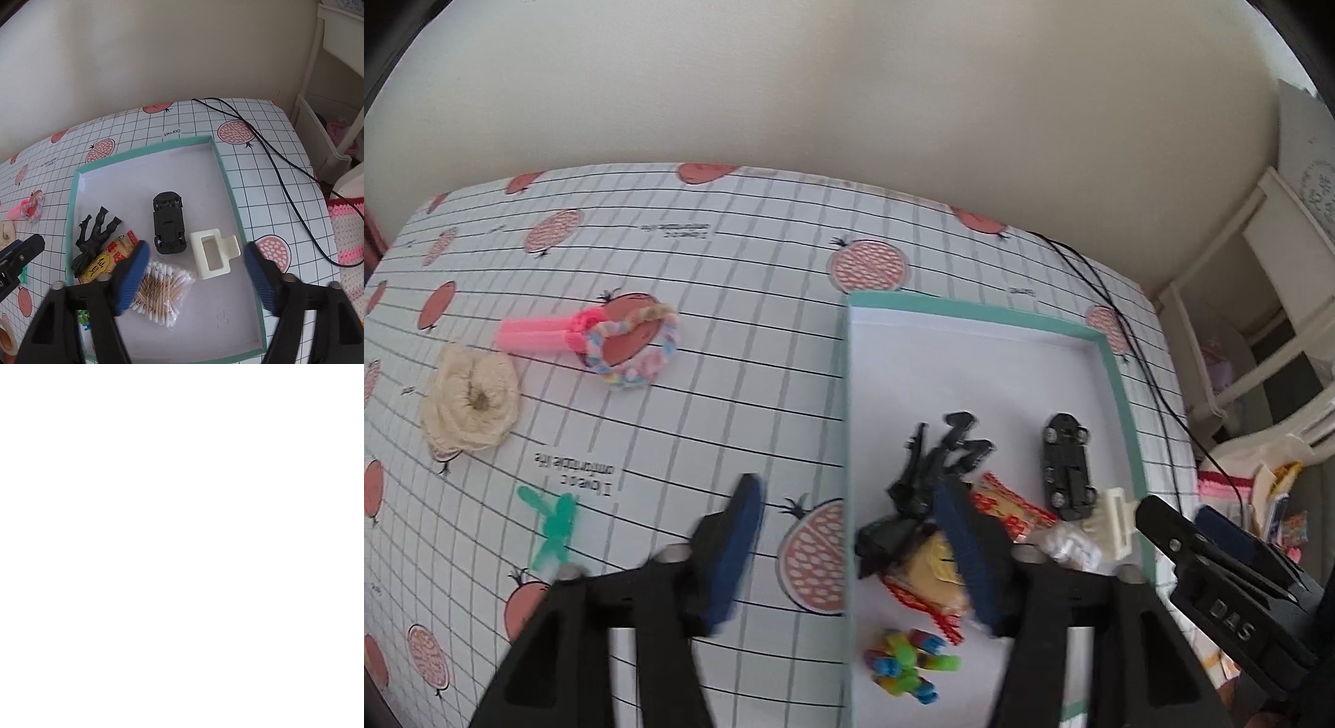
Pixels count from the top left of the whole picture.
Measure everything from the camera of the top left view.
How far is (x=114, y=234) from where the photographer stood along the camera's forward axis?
8.39 inches

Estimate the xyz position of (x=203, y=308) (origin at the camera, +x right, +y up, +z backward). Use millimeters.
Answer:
(22, -141, -154)

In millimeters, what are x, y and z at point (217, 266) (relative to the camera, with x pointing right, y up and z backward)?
(36, -86, -158)

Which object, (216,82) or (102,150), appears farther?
(216,82)

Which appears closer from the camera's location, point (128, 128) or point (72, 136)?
point (128, 128)

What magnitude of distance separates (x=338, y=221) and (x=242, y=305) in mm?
192

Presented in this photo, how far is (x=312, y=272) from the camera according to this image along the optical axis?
0.15 metres

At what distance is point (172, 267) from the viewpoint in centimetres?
15.5

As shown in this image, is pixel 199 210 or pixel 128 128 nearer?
pixel 199 210

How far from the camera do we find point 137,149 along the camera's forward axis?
0.25 metres

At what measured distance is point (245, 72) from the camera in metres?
0.32

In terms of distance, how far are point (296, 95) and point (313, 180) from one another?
277mm

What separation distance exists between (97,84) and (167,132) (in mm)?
242

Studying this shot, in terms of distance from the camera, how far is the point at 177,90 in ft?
1.21

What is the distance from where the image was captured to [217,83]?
0.35 meters

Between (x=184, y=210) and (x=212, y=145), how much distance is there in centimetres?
10.2

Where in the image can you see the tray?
(205, 186)

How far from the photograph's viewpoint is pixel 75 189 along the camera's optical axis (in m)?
0.24
